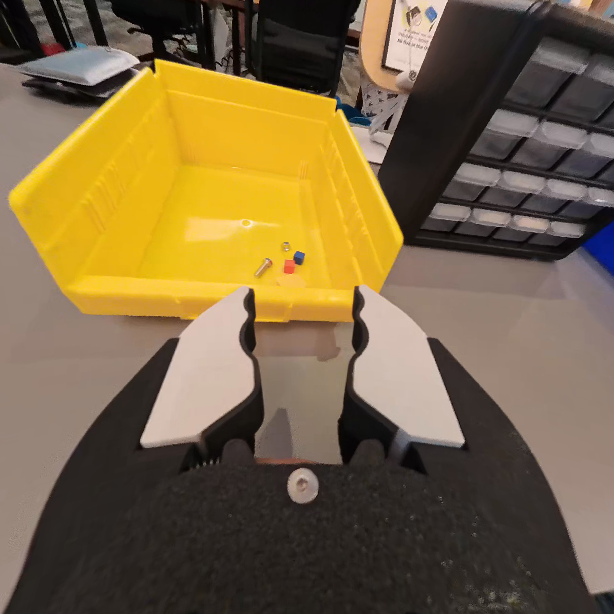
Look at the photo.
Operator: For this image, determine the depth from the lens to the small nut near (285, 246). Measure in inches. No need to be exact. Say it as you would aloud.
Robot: Eleven inches
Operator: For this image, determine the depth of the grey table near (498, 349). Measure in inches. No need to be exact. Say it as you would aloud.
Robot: Ten inches
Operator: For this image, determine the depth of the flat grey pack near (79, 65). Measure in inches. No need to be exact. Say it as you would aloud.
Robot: Sixteen inches
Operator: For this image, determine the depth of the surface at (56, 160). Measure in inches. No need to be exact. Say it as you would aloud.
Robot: Six inches
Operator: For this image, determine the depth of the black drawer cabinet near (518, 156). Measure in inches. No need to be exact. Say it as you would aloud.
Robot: Eleven inches
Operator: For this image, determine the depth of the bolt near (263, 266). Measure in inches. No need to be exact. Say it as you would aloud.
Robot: Ten inches
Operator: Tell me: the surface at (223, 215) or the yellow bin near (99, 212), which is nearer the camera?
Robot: The yellow bin near (99, 212)
